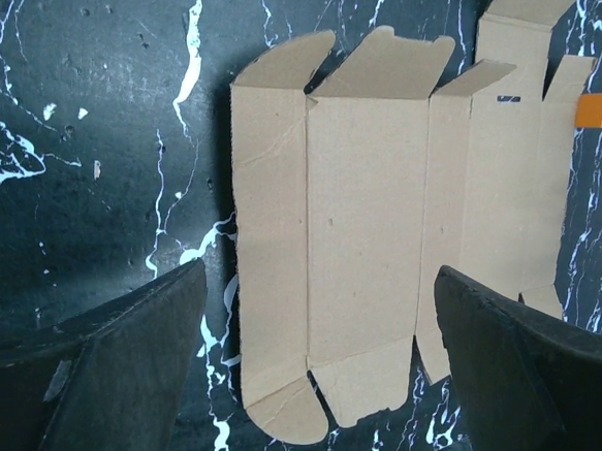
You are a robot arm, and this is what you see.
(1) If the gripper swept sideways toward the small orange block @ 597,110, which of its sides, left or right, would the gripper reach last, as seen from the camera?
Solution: Right
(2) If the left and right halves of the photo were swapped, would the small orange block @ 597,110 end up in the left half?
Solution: Yes
